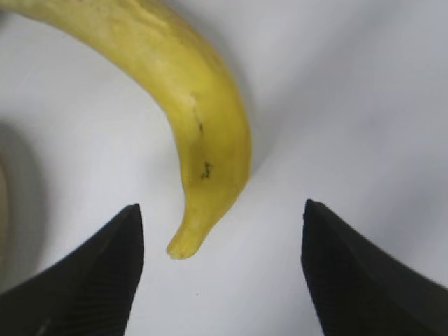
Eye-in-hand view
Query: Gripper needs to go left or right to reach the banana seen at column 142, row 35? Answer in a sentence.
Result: To center on the banana seen at column 142, row 35, the arm must translate left.
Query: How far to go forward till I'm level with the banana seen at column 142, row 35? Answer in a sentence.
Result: Measured along the approach axis, the fingertips are short of the banana seen at column 142, row 35 by 4.6 centimeters.
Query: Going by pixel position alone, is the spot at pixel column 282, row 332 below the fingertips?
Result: Yes.
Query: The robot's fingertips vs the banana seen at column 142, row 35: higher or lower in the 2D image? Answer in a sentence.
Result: In the 2D image, the robot's fingertips appear lower than the banana seen at column 142, row 35.
